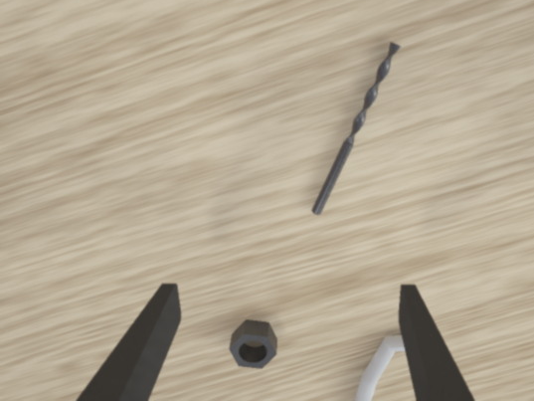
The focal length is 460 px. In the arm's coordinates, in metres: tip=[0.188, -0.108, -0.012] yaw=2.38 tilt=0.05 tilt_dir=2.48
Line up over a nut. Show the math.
Nut: at (253, 352)
Going straight down, the gripper lands at: (290, 252)
Gap right in the picture: about -0.016 m
Gap up in the picture: about -0.044 m
Picture right, in the arm's axes = (cos(yaw), sin(yaw)) = (cos(2.38), sin(2.38)) = (-0.724, 0.690)
Picture up, in the arm's axes = (-sin(yaw), cos(yaw)) = (-0.690, -0.724)
Move = gap right * picture right + gap up * picture up = -0.016 * (-0.724, 0.690) + (-0.044) * (-0.690, -0.724) = (0.042, 0.021) m
Target = tip + move = (0.188, -0.108) + (0.042, 0.021) = (0.230, -0.087) m
Distance to move = sqrt(0.042^2 + 0.021^2) = 0.047 m
Lined up before the move (within 0.02 m)? 0.047 >= 0.02, so no
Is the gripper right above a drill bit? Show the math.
Drill bit: at (355, 129)
Going straight down, the gripper lands at: (290, 252)
Gap right in the picture: about 0.023 m
Gap up in the picture: about 0.048 m
Picture right, in the arm's axes = (cos(yaw), sin(yaw)) = (cos(2.38), sin(2.38)) = (-0.724, 0.690)
Picture up, in the arm's axes = (-sin(yaw), cos(yaw)) = (-0.690, -0.724)
Move = gap right * picture right + gap up * picture up = 0.023 * (-0.724, 0.690) + 0.048 * (-0.690, -0.724) = (-0.050, -0.019) m
Target = tip + move = (0.188, -0.108) + (-0.050, -0.019) = (0.138, -0.127) m
Distance to move = sqrt((-0.050)^2 + (-0.019)^2) = 0.053 m
Lined up (within 0.02 m)? 0.053 >= 0.02, so no
